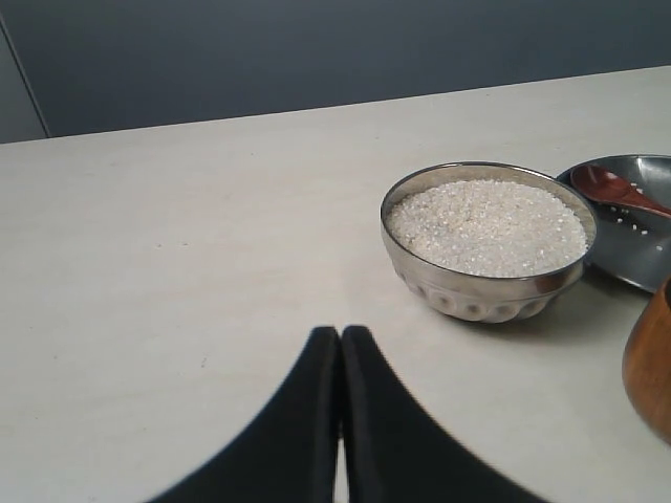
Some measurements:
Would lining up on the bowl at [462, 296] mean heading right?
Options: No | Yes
Yes

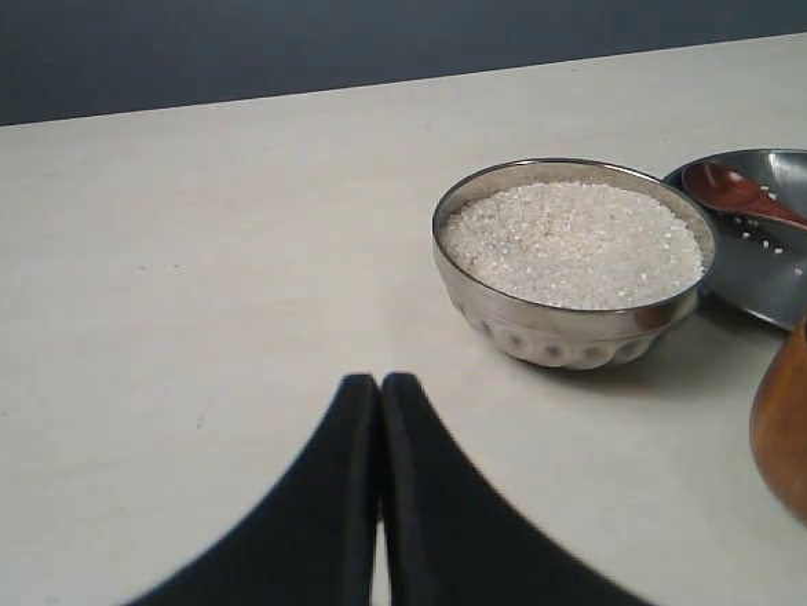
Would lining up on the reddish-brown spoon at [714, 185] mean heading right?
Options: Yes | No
Yes

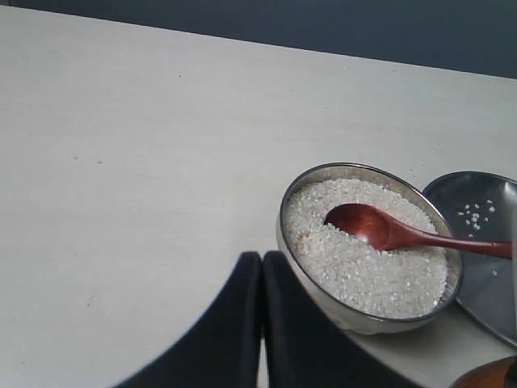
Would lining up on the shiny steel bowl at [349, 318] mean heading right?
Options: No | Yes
Yes

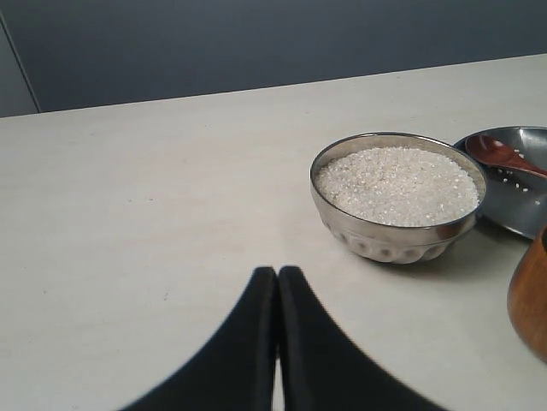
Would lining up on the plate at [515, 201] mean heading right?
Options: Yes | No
Yes

